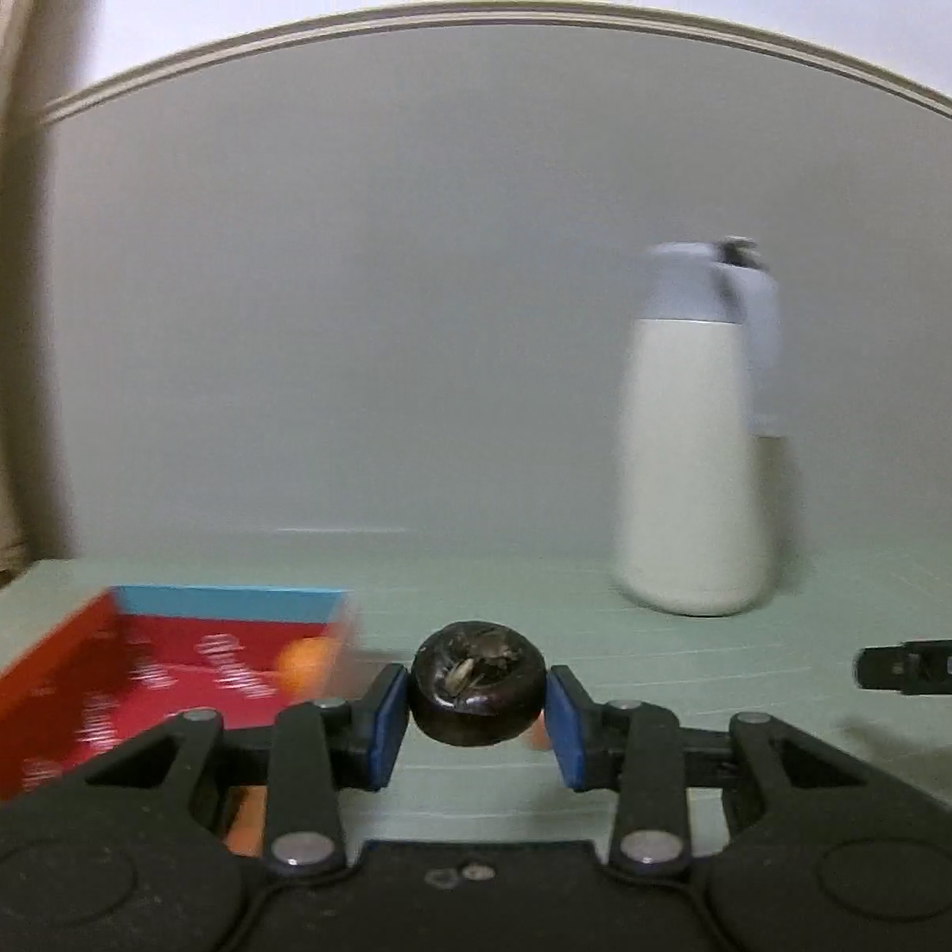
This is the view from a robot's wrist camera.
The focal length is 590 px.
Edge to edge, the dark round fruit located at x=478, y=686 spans 3 centimetres.
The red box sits 33 centimetres from the camera.
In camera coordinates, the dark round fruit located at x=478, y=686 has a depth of 13 centimetres.
